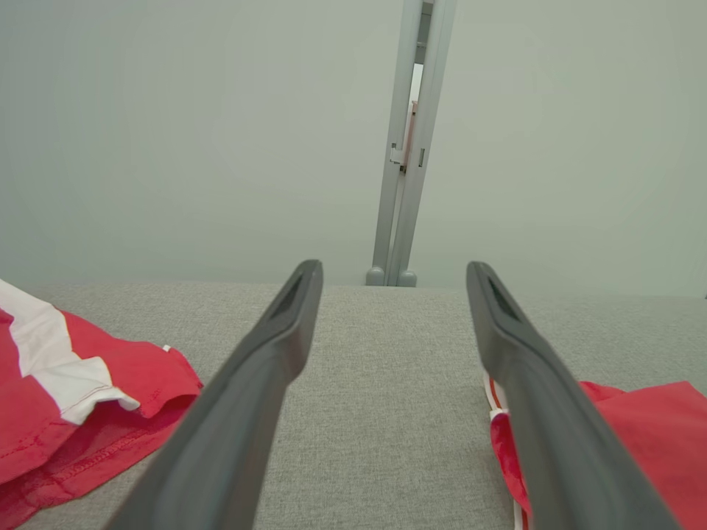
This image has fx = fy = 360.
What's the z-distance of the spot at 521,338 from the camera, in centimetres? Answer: 7.5 cm from the camera.
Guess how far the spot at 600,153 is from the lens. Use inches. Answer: That's 27.7 in.
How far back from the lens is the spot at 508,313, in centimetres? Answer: Looks like 8.6 cm.
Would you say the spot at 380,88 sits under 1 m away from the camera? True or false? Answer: true
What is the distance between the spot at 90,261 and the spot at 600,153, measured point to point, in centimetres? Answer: About 104.4 cm, straight-line.
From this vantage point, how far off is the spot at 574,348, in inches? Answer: Roughly 14.0 in.
